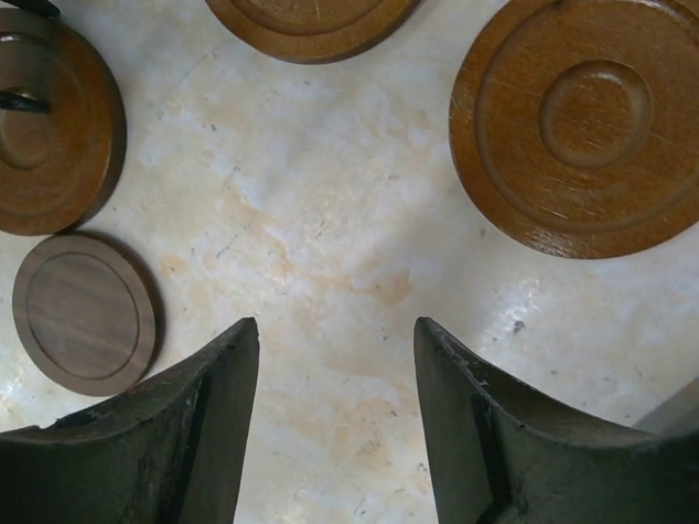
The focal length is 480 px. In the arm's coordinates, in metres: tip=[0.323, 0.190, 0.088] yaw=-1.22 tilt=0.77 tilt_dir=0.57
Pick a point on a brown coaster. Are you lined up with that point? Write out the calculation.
Brown coaster: pixel (610, 88)
Spot straight below the gripper: (370, 288)
Error right in the image ≈ 0.094 m
Error up in the image ≈ 0.084 m
Image right, in the arm's axes = (cos(yaw), sin(yaw)) = (cos(-1.22), sin(-1.22)) = (0.344, -0.939)
Image up, in the arm's axes = (-sin(yaw), cos(yaw)) = (0.939, 0.344)
Move = error right × image right + error up × image up = 0.094 × (0.344, -0.939) + 0.084 × (0.939, 0.344) = (0.111, -0.059) m
Target = tip + move = (0.323, 0.190) + (0.111, -0.059) = (0.434, 0.131) m
Distance to move = √(0.111² + (-0.059)²) = 0.126 m
Lined up (within 0.02 m)? 0.126 ≥ 0.02, so no
